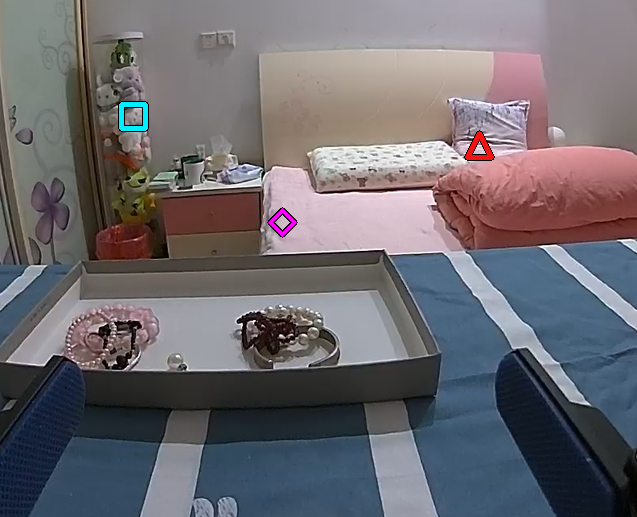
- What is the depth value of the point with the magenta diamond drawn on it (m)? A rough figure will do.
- approximately 1.7 m
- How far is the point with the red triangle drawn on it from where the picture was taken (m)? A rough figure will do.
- approximately 2.2 m
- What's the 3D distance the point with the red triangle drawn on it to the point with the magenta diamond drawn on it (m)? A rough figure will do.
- approximately 1.1 m
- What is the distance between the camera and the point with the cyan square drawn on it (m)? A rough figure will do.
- approximately 2.1 m
